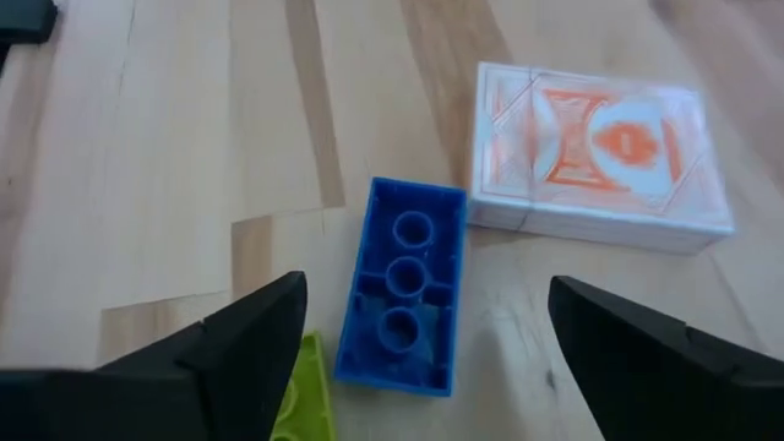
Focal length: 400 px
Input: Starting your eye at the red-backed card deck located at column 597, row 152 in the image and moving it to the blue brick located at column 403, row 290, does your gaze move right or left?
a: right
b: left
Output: b
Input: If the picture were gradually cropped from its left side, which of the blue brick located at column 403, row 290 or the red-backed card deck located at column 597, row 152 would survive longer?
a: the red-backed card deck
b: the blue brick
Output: a
